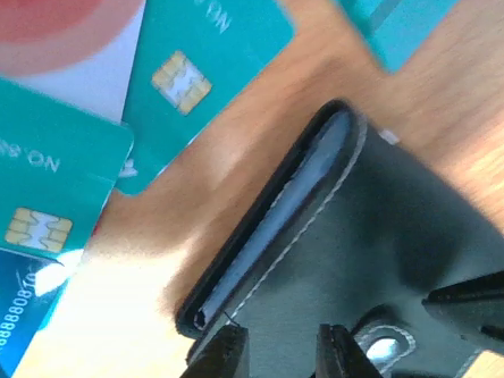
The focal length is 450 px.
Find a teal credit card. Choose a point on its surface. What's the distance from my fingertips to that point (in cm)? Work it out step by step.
Where the fingertips would meet: at (283, 348), depth: about 9.5 cm
Teal credit card: at (213, 24), depth: about 9.1 cm
Forward = object depth - fingertip depth = 9.1 - 9.5 = -0.4 cm
Right of the fingertips: about -1.4 cm
Down from the fingertips: about -6.8 cm
Total distance = sqrt(forward^2 + right^2 + down^2) = sqrt((-0.4)^2 + (-1.4)^2 + (-6.8)^2) = 7.0 cm
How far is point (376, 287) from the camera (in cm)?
12.1
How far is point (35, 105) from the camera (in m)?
0.082
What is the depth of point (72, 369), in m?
0.112
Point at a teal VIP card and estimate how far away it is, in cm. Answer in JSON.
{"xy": [23, 166], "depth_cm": 8.5}
